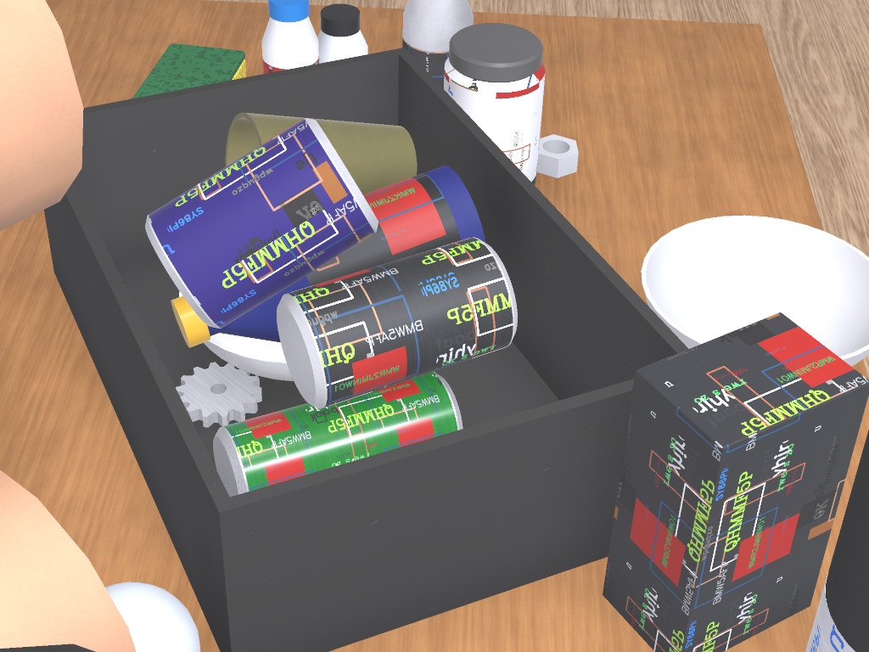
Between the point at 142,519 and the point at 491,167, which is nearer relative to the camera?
the point at 142,519

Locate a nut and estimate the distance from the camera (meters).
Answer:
(557, 156), 1.102 meters

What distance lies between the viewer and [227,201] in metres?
0.77

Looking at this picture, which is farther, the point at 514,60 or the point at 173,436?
the point at 514,60

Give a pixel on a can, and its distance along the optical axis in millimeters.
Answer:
(260, 224), 771 millimeters

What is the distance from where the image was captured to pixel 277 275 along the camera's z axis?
78.7 cm

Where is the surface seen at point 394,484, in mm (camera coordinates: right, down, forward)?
(-19, 75, 692)

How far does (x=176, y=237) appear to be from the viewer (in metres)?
0.77

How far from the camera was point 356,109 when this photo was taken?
40.02 inches

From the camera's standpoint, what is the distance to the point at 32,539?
1.260ft

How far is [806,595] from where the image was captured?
0.77m

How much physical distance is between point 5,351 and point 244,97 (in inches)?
8.97

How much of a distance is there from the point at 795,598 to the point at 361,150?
36.5 centimetres

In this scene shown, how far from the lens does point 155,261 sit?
100.4cm

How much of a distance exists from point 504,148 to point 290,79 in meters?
0.16

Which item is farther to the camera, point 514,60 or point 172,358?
point 514,60

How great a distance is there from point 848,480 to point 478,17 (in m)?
0.63

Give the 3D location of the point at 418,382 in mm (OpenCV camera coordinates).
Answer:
(-9, 32, 828)

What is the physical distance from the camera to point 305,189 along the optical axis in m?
0.77
